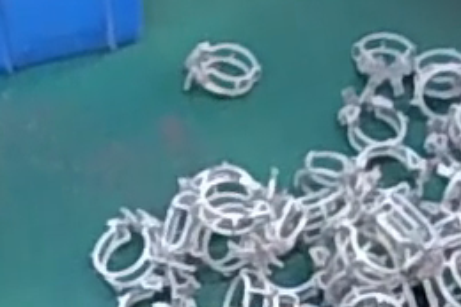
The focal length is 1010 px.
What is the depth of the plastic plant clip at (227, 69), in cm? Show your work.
Endpoints: (183, 69), (261, 69)
True span ≈ 3.5 cm
Span in pixels = 261 − 183 = 78 px
Depth = focal length × true span ÷ span in pixels = 1010 × 3.5 ÷ 78 = 45.3 cm
